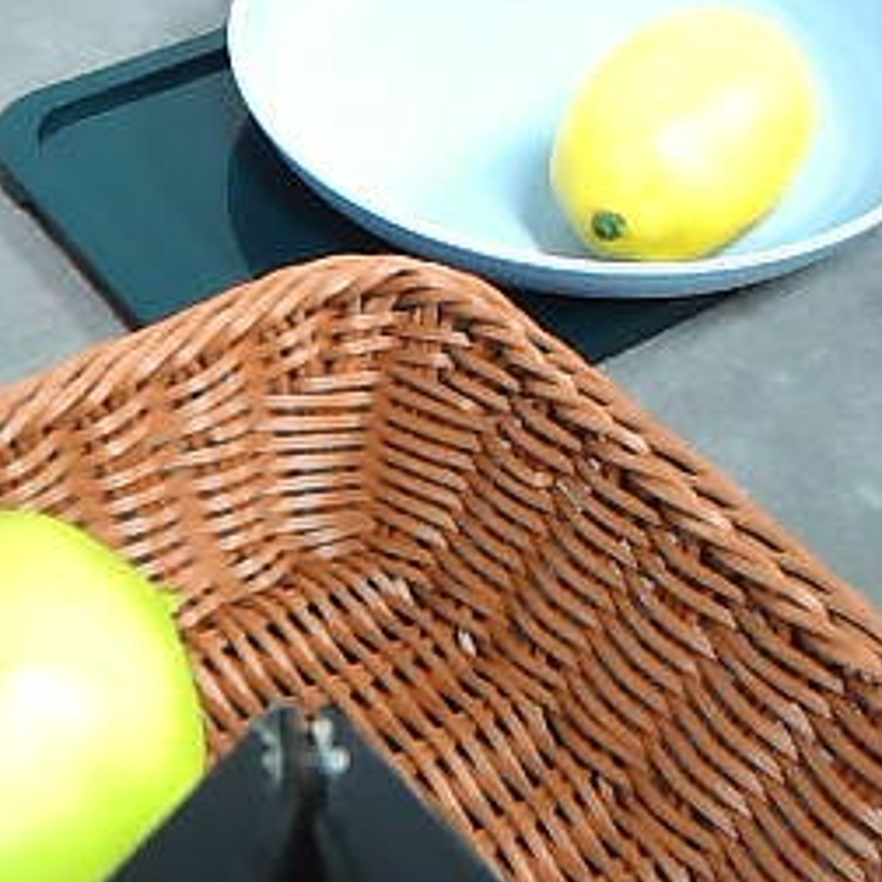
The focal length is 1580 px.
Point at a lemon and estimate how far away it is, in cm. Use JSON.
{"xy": [680, 134], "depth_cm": 38.7}
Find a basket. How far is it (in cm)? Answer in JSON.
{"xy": [561, 614], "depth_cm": 31.1}
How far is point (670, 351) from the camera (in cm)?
40.4
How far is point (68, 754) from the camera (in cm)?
23.5
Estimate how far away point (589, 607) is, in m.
0.31
